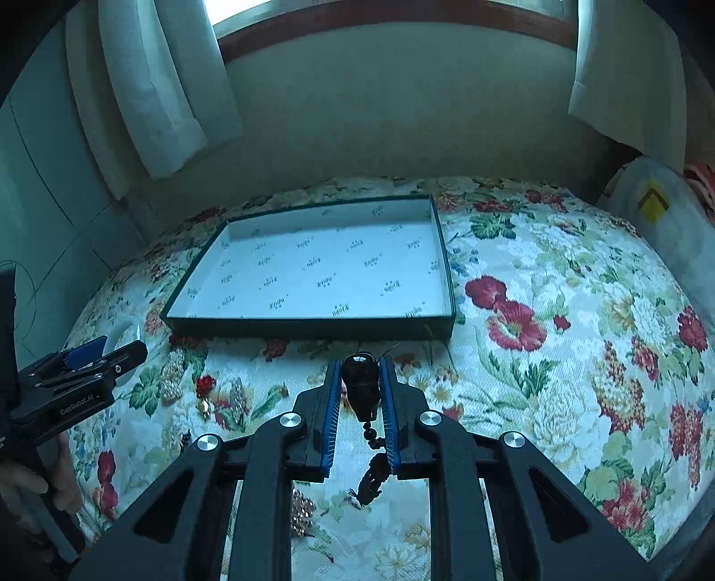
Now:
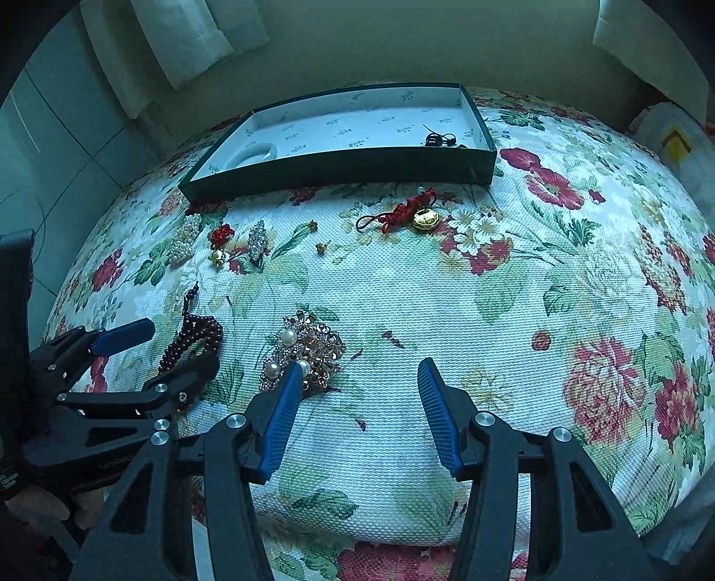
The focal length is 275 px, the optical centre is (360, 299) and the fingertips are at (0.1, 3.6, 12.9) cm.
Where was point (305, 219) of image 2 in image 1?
[277, 381]
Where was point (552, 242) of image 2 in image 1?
[504, 400]
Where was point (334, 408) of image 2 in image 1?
[310, 547]
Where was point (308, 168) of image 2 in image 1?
[277, 327]
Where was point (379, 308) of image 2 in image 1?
[341, 477]
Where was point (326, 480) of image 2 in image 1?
out of view
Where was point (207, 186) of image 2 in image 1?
[186, 324]
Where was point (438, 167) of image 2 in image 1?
[397, 330]
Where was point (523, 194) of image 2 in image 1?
[483, 343]
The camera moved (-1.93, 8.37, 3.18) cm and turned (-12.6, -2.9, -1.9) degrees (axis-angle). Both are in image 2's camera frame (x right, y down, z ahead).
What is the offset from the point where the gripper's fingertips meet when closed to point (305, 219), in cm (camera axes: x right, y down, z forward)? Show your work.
Match in image 1: (277, 381)
Lens distortion: too large to triangulate
Depth by eye ≈ 21.6 cm
Right of the camera ≈ -4.5 cm
Down from the camera ≈ -6.5 cm
Offset = (right, down, depth) - fingertips = (-4.5, -6.5, 21.6) - (0.1, 3.6, 12.9) = (-4.6, -10.1, 8.7) cm
If I closed now, would that point be between the fingertips? no
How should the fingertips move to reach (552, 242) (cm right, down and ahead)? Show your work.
Match in image 1: (504, 400)
Lens distortion: too large to triangulate
Depth by eye ≈ 16.3 cm
Right of the camera ≈ 14.1 cm
Down from the camera ≈ -4.2 cm
Offset = (right, down, depth) - fingertips = (14.1, -4.2, 16.3) - (0.1, 3.6, 12.9) = (14.0, -7.8, 3.4) cm
If I closed now, would that point be between the fingertips? no
